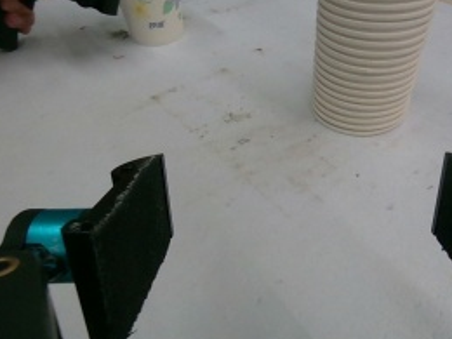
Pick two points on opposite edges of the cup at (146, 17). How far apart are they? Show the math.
Real size: about 5.3 cm
Edges: (126, 17), (181, 17)
Apparent size = 181 - 126 = 55 px
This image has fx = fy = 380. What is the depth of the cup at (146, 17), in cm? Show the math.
Distance = focal length * real size / apparent size = 380 * 5.3 / 55 = 36.6 cm
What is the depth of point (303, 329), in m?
0.171
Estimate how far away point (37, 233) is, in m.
0.081
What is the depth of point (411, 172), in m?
0.241
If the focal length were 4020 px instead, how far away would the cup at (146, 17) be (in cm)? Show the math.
Distance = focal length * real size / apparent size = 4020 * 5.3 / 55 = 387.4 cm
